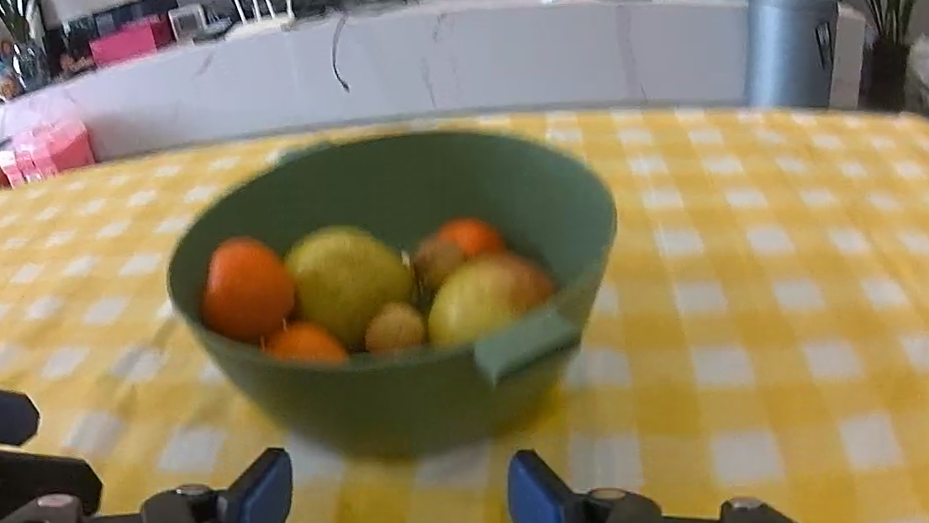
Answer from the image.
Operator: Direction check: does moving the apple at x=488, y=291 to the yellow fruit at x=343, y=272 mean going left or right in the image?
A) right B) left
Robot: B)
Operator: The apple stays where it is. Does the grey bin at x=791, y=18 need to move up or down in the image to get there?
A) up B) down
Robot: B)
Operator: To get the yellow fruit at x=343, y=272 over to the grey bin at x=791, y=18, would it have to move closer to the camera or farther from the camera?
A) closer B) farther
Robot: B)
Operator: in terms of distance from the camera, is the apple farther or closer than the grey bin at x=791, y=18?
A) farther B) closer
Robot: B)
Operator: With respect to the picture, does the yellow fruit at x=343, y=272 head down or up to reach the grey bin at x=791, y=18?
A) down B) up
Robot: B)
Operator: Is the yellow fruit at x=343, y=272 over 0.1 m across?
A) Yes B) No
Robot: B)
